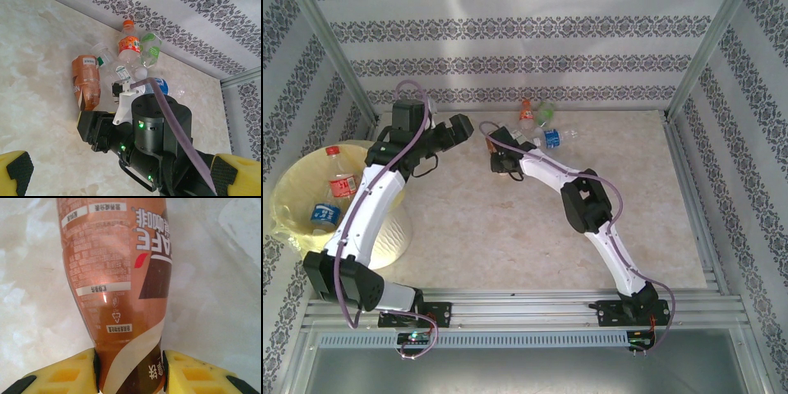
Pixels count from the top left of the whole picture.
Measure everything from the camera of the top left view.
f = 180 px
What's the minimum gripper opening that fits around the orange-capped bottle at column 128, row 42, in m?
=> 0.053 metres.
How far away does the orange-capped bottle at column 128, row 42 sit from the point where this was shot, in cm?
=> 47.3 centimetres.
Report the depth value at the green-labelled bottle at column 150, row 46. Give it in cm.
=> 51.1 centimetres.
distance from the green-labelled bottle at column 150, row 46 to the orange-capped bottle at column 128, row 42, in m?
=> 0.074 metres.
